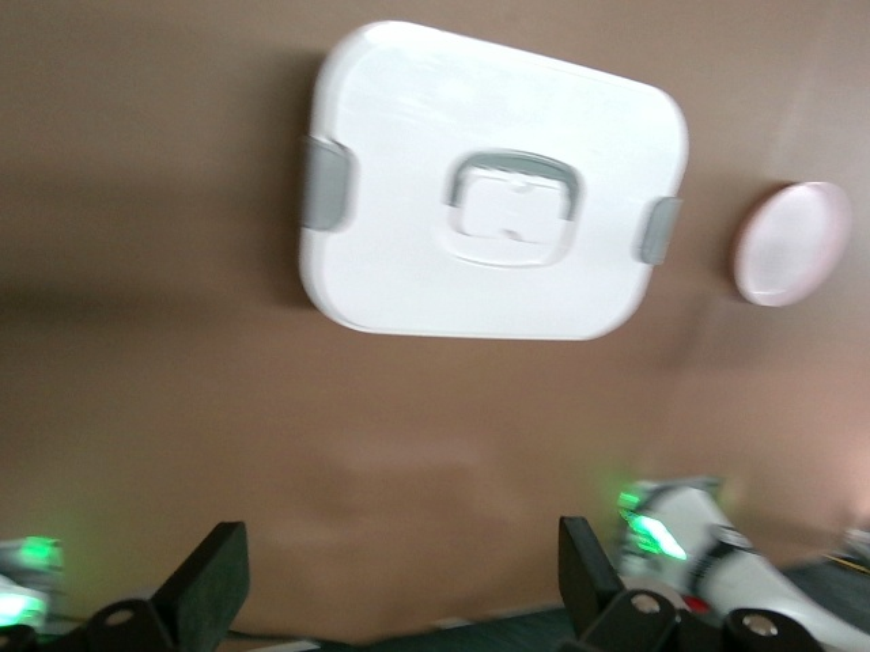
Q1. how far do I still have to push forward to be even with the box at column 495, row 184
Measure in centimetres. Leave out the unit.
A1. 28.9

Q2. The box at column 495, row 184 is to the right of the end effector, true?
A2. yes

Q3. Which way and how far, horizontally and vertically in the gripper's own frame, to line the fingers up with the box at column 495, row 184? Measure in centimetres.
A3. right by 5.6 and up by 16.1

